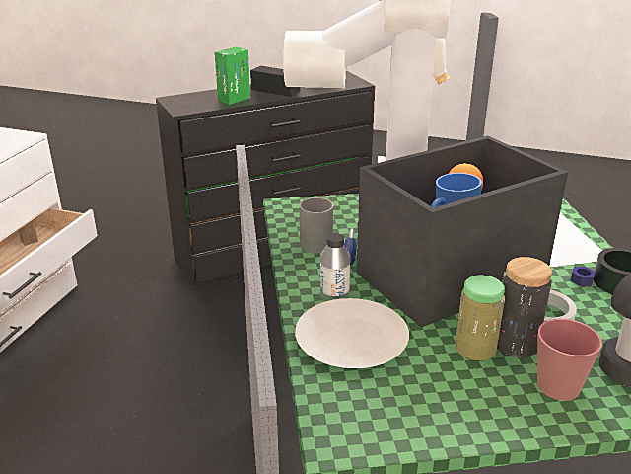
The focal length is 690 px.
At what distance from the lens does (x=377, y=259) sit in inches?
48.75

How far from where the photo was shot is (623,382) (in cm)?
103.9

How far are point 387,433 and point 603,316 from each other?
1.595ft

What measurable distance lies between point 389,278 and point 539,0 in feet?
8.553

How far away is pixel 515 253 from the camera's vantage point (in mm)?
1215

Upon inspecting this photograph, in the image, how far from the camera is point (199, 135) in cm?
225.7

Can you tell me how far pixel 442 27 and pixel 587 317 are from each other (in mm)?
586

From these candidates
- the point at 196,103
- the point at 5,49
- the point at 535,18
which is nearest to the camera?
the point at 196,103

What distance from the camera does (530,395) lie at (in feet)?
3.365

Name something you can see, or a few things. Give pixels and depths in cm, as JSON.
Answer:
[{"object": "plate", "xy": [352, 333], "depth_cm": 115.0}, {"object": "cup", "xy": [563, 367], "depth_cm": 97.8}]

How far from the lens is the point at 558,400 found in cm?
101.7

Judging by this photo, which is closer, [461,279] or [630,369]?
[630,369]

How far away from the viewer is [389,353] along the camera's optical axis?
109.2 cm

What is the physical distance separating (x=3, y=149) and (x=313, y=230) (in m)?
1.246

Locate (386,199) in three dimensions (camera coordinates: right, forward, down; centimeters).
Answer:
(12.1, 116.1, -6.2)

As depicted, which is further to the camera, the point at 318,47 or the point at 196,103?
the point at 196,103

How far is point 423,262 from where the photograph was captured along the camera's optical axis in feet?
3.655

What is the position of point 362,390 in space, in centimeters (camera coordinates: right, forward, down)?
(7.1, 103.5, 23.1)
